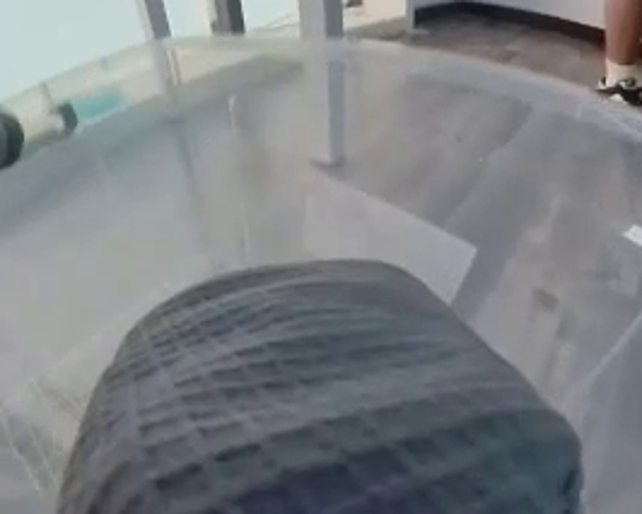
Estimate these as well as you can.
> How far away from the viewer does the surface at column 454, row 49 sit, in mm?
roughly 1497 millimetres
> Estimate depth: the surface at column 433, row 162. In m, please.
roughly 0.249 metres
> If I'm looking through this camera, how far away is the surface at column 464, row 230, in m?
roughly 0.255 metres
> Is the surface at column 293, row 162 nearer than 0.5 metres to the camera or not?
yes
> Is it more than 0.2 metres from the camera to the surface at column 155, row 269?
yes
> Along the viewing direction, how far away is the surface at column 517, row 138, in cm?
roughly 20.7 centimetres
